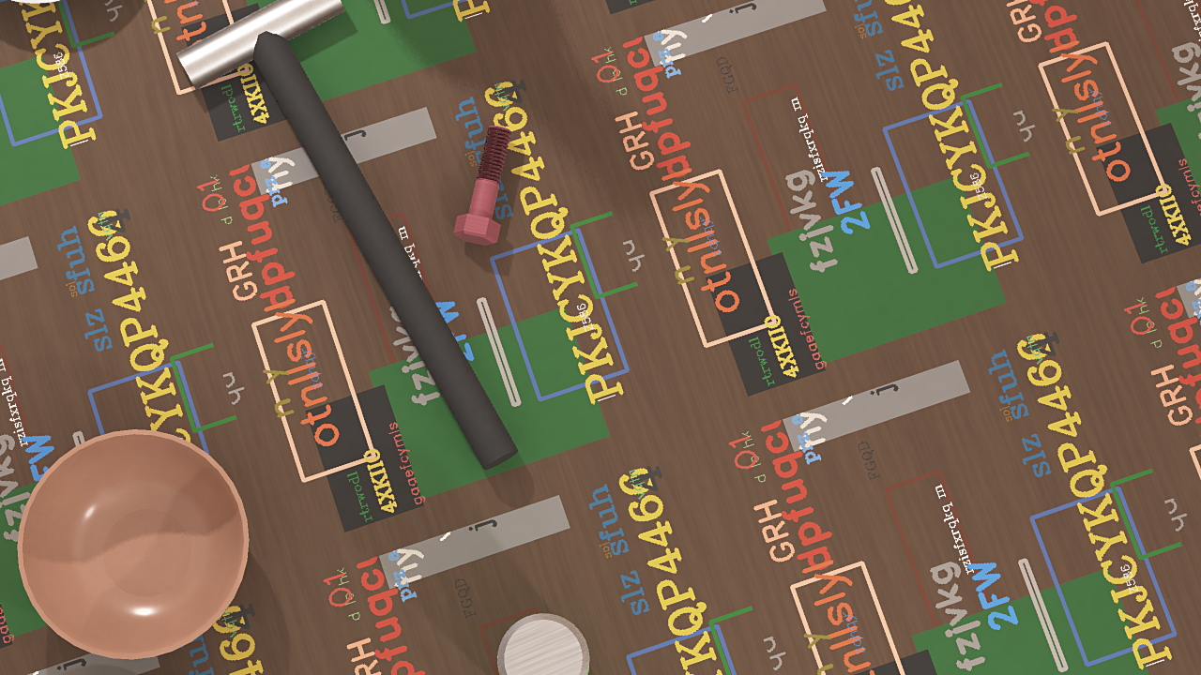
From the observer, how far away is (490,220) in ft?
5.242

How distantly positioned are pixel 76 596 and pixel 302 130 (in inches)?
12.93

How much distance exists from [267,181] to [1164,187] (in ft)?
1.918

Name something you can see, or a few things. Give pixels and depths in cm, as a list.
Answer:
- hammer (353, 202): 159.8 cm
- bolt (485, 191): 160.5 cm

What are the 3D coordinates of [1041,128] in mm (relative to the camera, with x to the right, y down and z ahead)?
(289, -137, 1637)

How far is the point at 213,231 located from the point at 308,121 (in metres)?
0.095

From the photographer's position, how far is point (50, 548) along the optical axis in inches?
61.16

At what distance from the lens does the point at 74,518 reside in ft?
5.141

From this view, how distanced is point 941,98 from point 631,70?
0.204m

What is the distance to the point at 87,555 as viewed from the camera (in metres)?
1.571

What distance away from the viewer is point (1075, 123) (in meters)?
1.638

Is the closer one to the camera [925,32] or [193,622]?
[193,622]

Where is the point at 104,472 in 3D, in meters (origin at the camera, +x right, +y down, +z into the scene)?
(-0.311, 0.085, 1.566)

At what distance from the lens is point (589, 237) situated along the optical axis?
1620 millimetres

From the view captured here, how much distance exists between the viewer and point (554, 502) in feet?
5.203

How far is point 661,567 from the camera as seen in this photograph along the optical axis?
1578 mm
